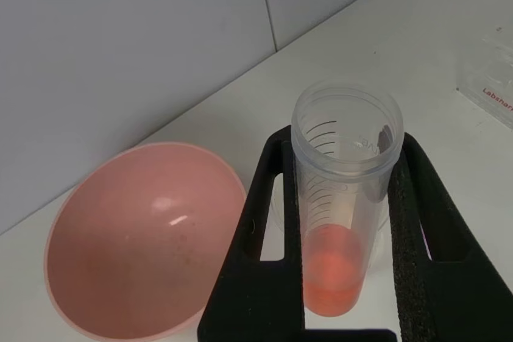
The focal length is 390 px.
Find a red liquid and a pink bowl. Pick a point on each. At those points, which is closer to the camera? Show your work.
Red liquid: pixel (332, 249), depth: about 13.0 cm
Pink bowl: pixel (148, 217), depth: about 35.3 cm
Depths: 13.0 < 35.3
Closer: red liquid
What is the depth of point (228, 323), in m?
0.068
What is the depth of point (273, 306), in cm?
7.0
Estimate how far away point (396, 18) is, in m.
0.471
